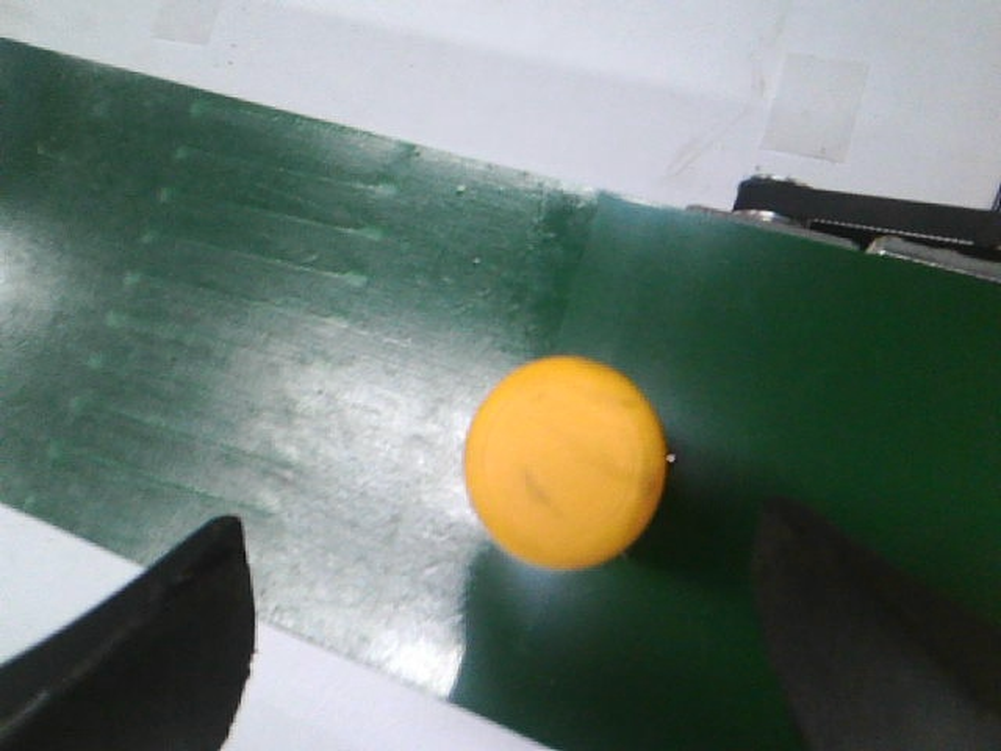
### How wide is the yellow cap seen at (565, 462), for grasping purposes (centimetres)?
~4.1 centimetres.

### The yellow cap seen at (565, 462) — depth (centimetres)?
~15.0 centimetres.

